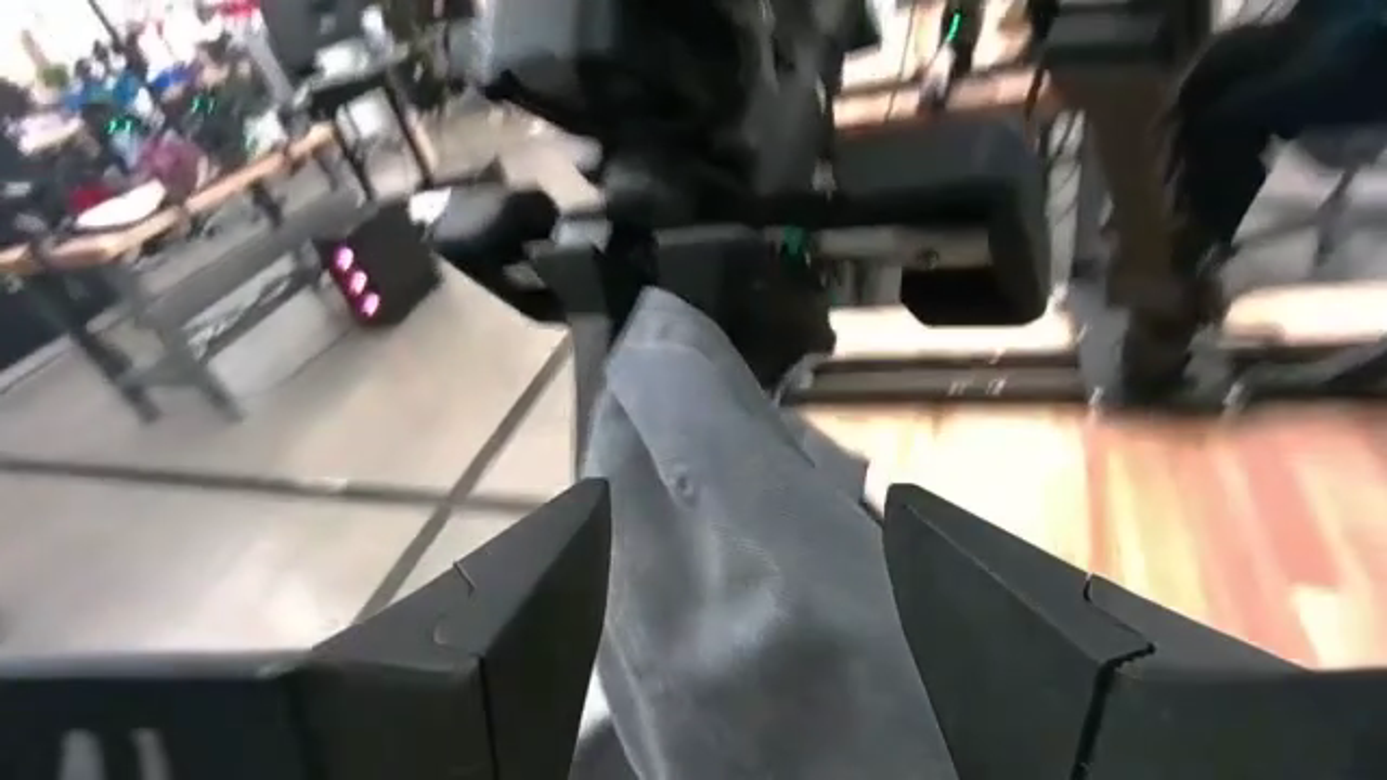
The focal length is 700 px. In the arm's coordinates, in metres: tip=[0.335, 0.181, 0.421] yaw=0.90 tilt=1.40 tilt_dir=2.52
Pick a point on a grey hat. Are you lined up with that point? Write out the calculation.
Grey hat: pixel (727, 521)
Going straight down, the gripper lands at: (824, 717)
Error right in the image ~ -0.011 m
Error up in the image ~ 0.028 m
Image right, in the arm's axes = (cos(yaw), sin(yaw)) = (cos(0.90), sin(0.90)) = (0.622, 0.783)
Image up, in the arm's axes = (-sin(yaw), cos(yaw)) = (-0.783, 0.622)
Move = error right * image right + error up * image up = -0.011 * (0.622, 0.783) + 0.028 * (-0.783, 0.622) = (-0.029, 0.009) m
Goal = tip + move = (0.335, 0.181) + (-0.029, 0.009) = (0.306, 0.190) m
Distance to move = sqrt((-0.029)**2 + 0.009**2) = 0.030 m
Lined up (within 0.02 m)? 0.030 >= 0.02, so no
